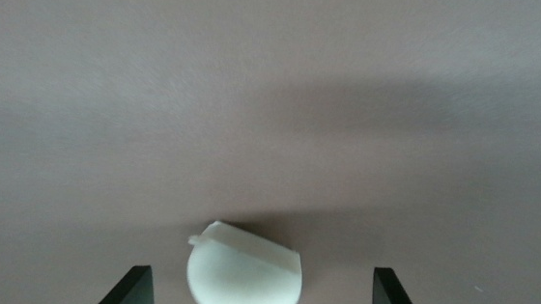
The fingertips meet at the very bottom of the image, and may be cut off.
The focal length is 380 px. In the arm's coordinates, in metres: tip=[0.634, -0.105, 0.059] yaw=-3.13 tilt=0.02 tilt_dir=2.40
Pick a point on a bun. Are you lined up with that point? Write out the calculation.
Bun: pixel (245, 290)
Going straight down, the gripper lands at: (266, 247)
Gap right in the image: about -0.011 m
Gap up in the image: about -0.019 m
Image right, in the arm's axes = (cos(yaw), sin(yaw)) = (cos(-3.13), sin(-3.13)) = (-1.000, -0.012)
Image up, in the arm's axes = (-sin(yaw), cos(yaw)) = (0.012, -1.000)
Move = gap right * image right + gap up * image up = -0.011 * (-1.000, -0.012) + (-0.019) * (0.012, -1.000) = (0.011, 0.019) m
New position = tip + move = (0.634, -0.105) + (0.011, 0.019) = (0.645, -0.086) m
Distance to move = sqrt(0.011^2 + 0.019^2) = 0.022 m
Lined up (within 0.02 m)? 0.022 >= 0.02, so no
